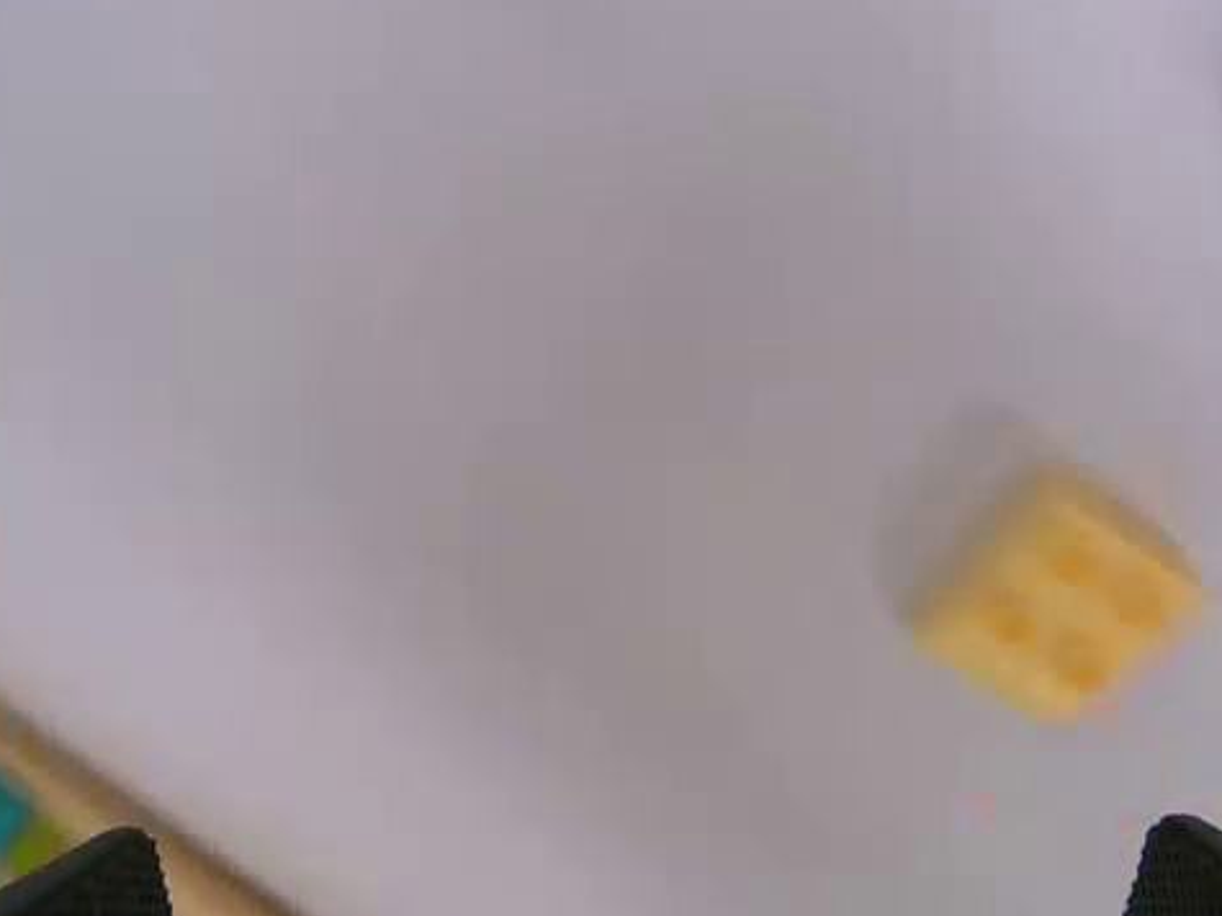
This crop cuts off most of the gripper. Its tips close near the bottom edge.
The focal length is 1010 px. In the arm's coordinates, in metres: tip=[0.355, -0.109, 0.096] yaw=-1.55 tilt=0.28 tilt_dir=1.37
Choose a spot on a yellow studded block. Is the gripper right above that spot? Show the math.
Yellow studded block: pixel (1068, 593)
Where the gripper would land: (812, 456)
Gap right in the image: about 0.051 m
Gap up in the image: about -0.016 m
Image right, in the arm's axes = (cos(yaw), sin(yaw)) = (cos(-1.55), sin(-1.55)) = (0.021, -1.000)
Image up, in the arm's axes = (-sin(yaw), cos(yaw)) = (1.000, 0.021)
Move = gap right * image right + gap up * image up = 0.051 * (0.021, -1.000) + (-0.016) * (1.000, 0.021) = (-0.015, -0.051) m
Target = tip + move = (0.355, -0.109) + (-0.015, -0.051) = (0.340, -0.160) m
Length of the move = sqrt((-0.015)^2 + (-0.051)^2) = 0.053 m
Lined up (within 0.02 m)? 0.053 >= 0.02, so no
